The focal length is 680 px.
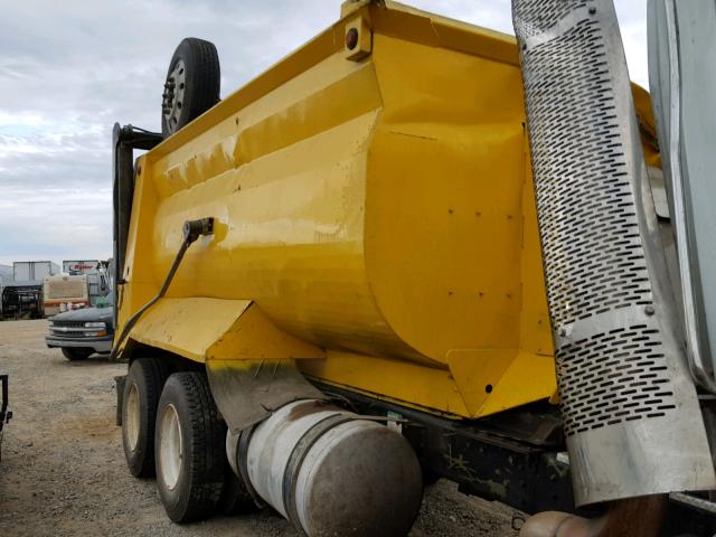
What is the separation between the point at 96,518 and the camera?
468 centimetres

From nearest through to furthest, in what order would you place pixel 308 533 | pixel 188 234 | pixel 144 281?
1. pixel 308 533
2. pixel 188 234
3. pixel 144 281

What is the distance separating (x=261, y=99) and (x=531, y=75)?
2.20 m

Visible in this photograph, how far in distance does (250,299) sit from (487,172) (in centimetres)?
181

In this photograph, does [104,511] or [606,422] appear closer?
[606,422]

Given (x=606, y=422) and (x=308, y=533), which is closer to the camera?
(x=606, y=422)

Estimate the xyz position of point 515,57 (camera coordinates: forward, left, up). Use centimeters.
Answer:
(321, -74, 100)

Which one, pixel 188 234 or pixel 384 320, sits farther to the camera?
pixel 188 234

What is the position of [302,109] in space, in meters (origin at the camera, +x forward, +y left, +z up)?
(3.61, 0.29, 0.85)

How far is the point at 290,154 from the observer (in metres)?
3.74

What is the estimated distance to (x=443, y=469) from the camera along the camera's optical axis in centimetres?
301

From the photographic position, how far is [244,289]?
422 cm

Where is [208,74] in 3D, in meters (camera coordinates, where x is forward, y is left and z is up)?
(6.00, 1.32, 1.72)

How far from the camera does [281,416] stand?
351cm

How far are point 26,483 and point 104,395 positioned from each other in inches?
173

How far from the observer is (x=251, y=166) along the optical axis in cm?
426

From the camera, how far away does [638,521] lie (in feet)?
5.76

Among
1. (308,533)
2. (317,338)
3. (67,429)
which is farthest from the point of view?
(67,429)

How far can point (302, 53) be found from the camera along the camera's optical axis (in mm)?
3531

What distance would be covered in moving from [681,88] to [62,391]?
1009 cm

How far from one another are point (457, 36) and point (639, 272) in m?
1.62

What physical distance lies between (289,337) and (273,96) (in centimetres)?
143

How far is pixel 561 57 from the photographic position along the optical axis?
2.21 meters
